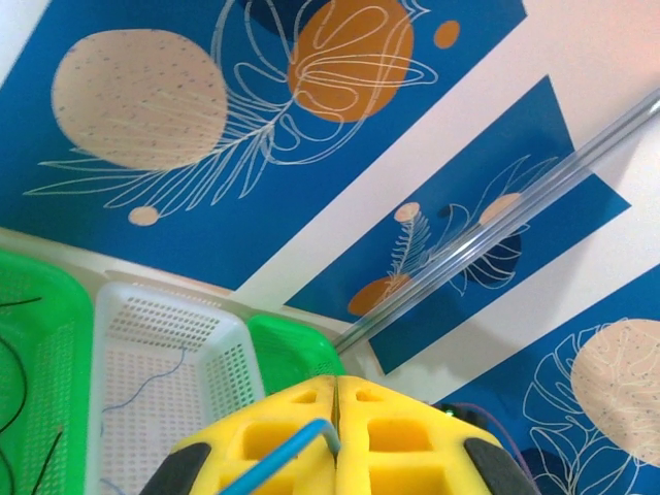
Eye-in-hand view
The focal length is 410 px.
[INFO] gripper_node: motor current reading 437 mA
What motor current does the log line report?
The log line reports a motor current of 437 mA.
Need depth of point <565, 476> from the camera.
Looks like 27 in.
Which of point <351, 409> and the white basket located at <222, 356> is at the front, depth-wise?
The closer one is point <351, 409>.
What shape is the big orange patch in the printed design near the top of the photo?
It is a rounded, roughly oval shape.
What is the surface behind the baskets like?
It is a blue and white surface decorated with leaf outlines and rounded orange and beige shapes.
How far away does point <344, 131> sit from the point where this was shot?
Point <344, 131> sits about 22 in away.
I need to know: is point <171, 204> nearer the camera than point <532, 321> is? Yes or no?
Yes.
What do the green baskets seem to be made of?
Green plastic
